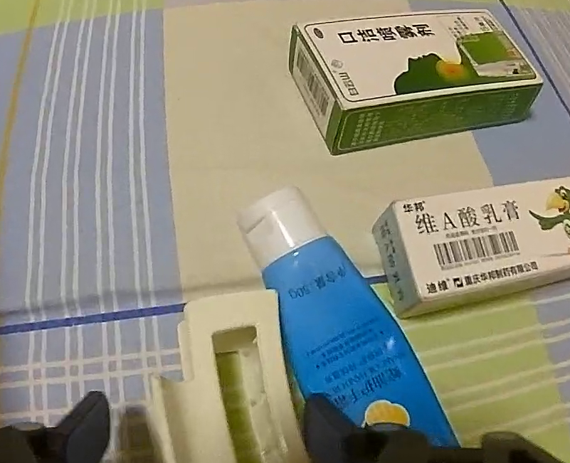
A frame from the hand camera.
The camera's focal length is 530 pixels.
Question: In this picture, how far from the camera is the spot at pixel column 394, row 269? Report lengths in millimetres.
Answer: 200 mm.

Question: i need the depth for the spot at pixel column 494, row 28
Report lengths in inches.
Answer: 9.9 in.

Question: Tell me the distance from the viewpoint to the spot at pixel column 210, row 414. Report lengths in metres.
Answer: 0.145 m.

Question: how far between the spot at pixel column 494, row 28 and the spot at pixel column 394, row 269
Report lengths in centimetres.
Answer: 15.0 cm.

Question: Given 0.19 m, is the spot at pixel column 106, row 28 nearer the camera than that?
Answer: Nope.

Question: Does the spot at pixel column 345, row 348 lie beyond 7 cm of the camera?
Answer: Yep.

